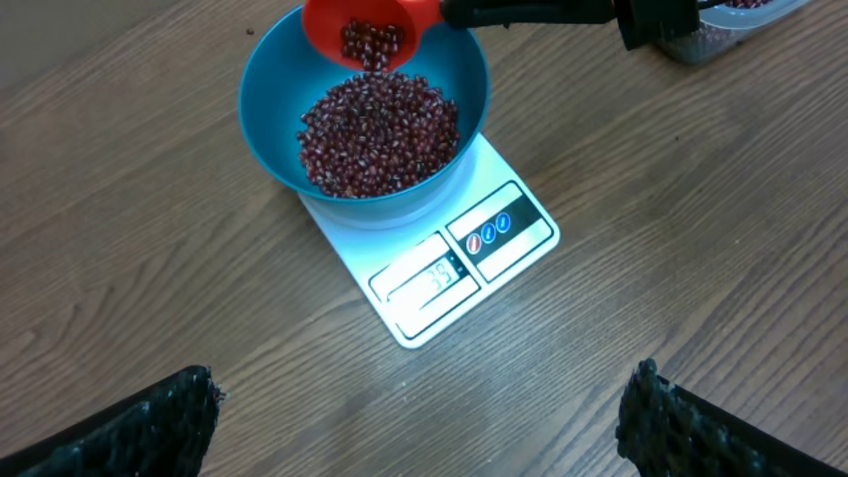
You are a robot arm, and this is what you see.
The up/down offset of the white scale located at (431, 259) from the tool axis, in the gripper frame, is 3.4 inches down.
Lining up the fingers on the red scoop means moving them 2.1 inches to the left and 3.1 inches up.
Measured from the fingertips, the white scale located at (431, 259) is 9.3 inches away.
